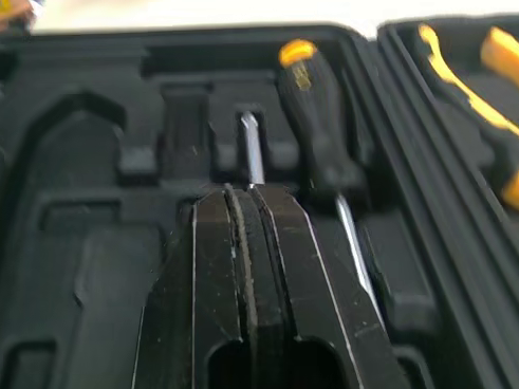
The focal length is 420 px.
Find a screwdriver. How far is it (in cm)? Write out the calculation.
Pixel: (308, 85)
Edges: (312, 191), (362, 175)
Size in pixels = sqrt((362 - 312)**2 + (191 - 175)**2) = 52 px
Actual size ~ 1.9 cm
Distance from the camera = focal length * actual size / size in pixels = 420 * 1.9 / 52 = 15.3 cm
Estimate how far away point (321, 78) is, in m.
0.170
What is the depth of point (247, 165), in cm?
15.2
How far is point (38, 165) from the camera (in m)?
0.163
